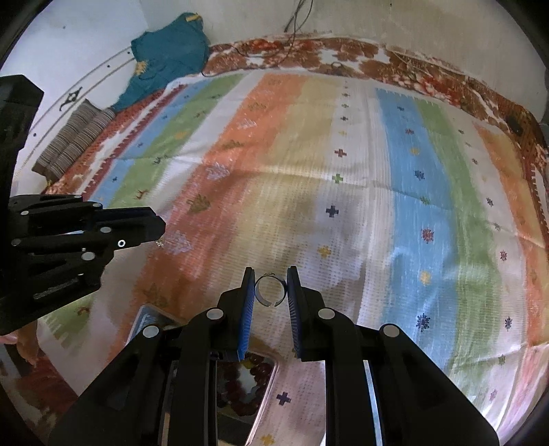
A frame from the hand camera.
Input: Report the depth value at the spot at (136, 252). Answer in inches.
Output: 10.4 inches
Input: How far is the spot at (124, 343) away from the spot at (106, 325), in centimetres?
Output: 4.7 centimetres
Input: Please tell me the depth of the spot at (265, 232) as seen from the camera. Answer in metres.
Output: 0.266 metres
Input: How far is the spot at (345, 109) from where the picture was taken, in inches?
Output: 15.2 inches
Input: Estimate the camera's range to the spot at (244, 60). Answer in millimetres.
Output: 608 millimetres
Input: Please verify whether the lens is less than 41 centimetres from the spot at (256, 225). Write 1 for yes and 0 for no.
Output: 1
